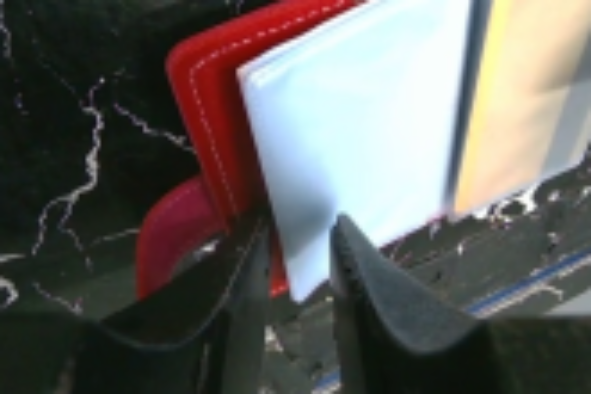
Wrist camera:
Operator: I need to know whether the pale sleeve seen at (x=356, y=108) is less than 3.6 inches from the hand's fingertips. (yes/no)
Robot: yes
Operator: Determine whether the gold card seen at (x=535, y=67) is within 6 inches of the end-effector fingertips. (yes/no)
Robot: yes
